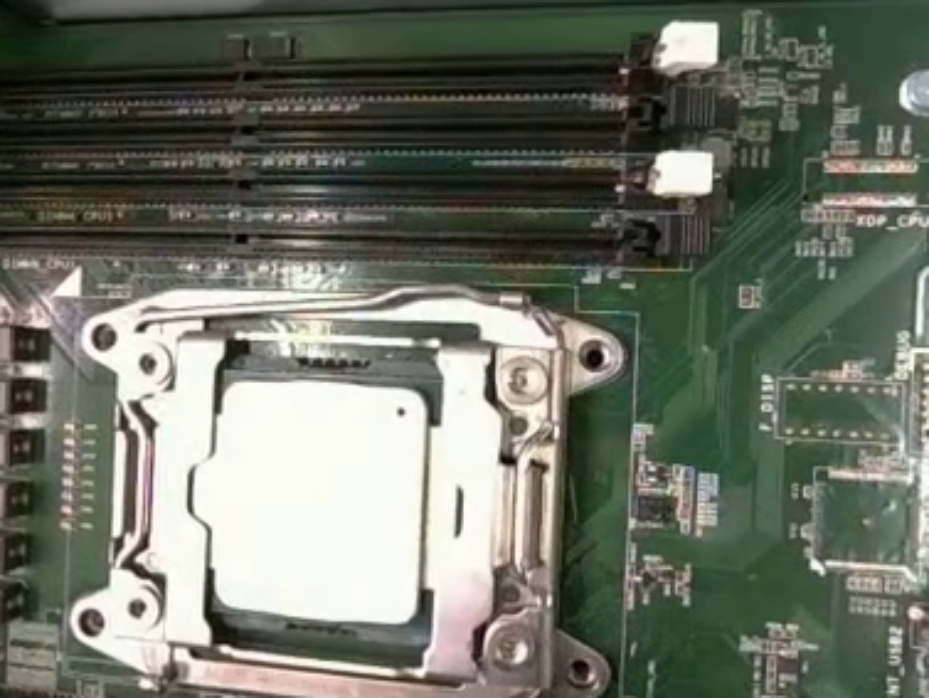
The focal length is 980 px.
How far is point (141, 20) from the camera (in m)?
0.194
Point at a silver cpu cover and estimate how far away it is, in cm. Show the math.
Position in the image: (338, 462)
Opposite edges: (117, 485), (558, 504)
Apparent span = sqrt((558 - 117)^2 + (504 - 485)^2) = 441 px
Actual span: about 8.2 cm
Depth = focal length * actual span / apparent span = 980 * 8.2 / 441 = 18.2 cm
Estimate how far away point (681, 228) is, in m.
0.156
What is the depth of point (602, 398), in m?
0.172
